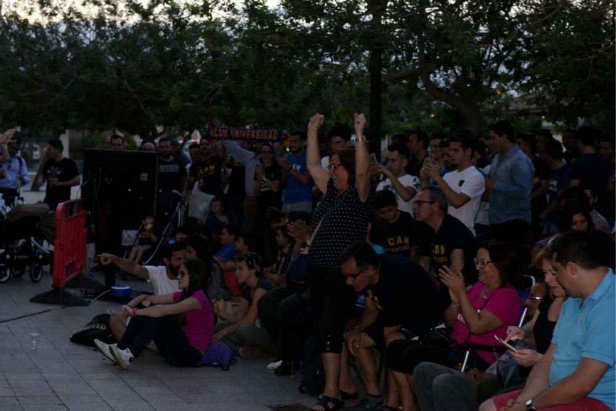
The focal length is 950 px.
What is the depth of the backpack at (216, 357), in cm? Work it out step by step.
Edges: (199, 361), (235, 361)
Real span ≈ 32.3 cm
Apparent span = 235 - 199 = 36 px
Depth = focal length * real span / apparent span = 950 * 32.3 / 36 = 852.4 cm
